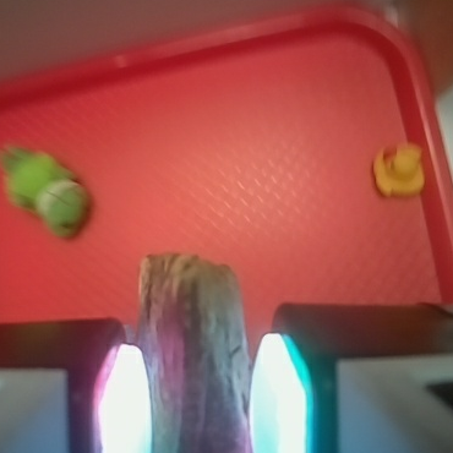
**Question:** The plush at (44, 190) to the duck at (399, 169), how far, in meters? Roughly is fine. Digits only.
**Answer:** 0.23

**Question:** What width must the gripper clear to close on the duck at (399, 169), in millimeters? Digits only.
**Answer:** 28

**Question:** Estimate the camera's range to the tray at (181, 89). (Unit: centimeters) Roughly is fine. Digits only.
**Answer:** 29

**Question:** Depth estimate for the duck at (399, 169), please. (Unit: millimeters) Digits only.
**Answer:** 241

